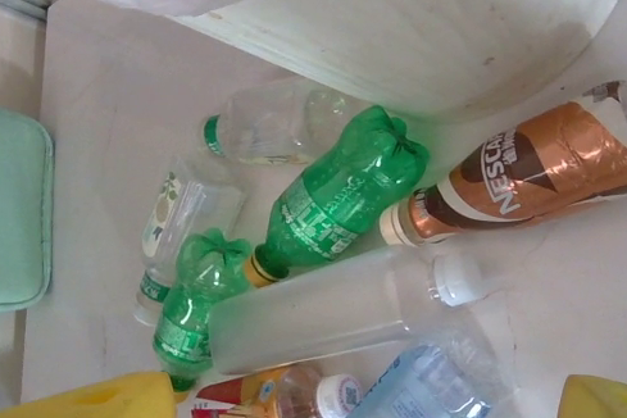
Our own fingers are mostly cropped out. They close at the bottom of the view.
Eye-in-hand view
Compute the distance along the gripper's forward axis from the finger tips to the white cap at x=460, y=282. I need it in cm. Around 17.1 centimetres forward.
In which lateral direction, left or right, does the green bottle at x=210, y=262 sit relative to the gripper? That's left.
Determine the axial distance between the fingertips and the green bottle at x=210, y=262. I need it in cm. Approx. 26.3 centimetres.
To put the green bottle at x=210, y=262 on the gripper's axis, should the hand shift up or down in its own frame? You'd move down.
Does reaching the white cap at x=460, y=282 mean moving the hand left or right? For the white cap at x=460, y=282, it's right.
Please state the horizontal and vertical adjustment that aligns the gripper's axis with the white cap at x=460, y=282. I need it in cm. It's 5.4 centimetres right and 8.9 centimetres down.
